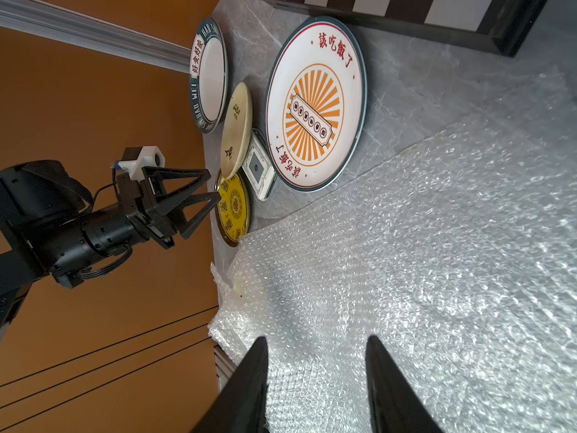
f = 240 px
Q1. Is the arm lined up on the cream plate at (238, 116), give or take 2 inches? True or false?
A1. False.

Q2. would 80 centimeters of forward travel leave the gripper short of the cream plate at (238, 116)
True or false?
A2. False.

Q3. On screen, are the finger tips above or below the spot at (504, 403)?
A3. Above.

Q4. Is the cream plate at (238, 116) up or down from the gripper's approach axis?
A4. Up.

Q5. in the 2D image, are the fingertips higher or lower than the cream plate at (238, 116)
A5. Lower.

